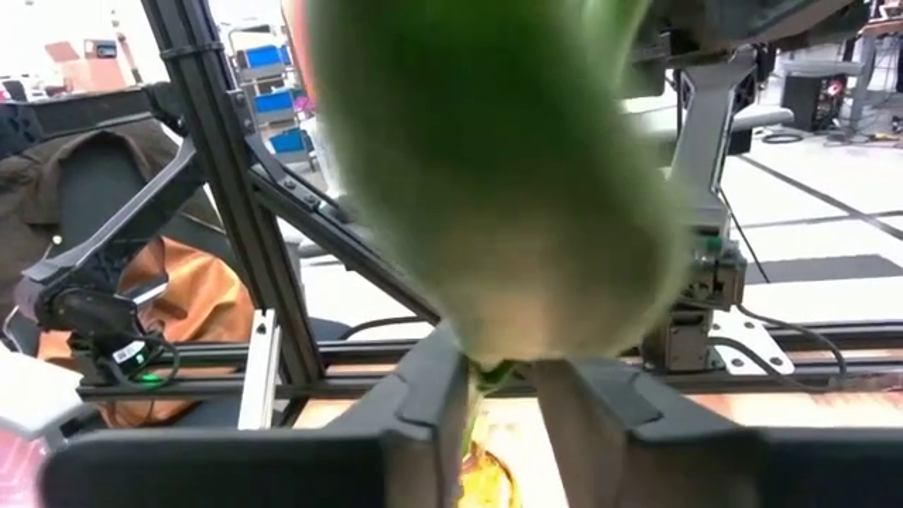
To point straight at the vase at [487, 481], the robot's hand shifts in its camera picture down.
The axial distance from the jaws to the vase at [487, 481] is 8.1 cm.
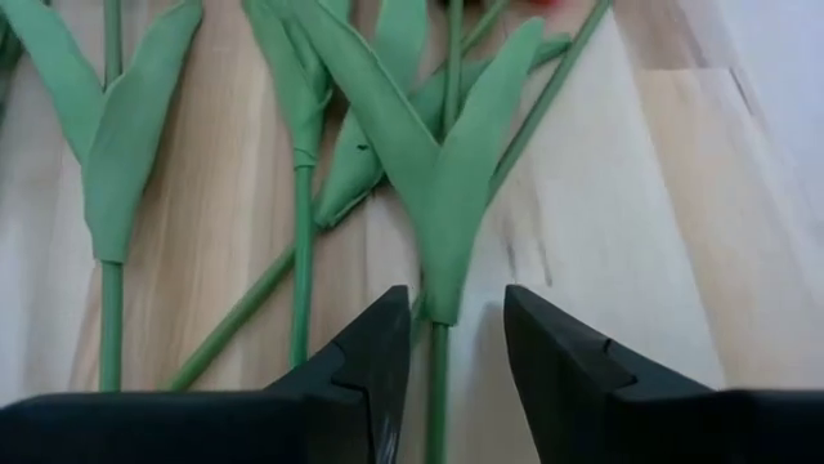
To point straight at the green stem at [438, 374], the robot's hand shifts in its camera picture down.
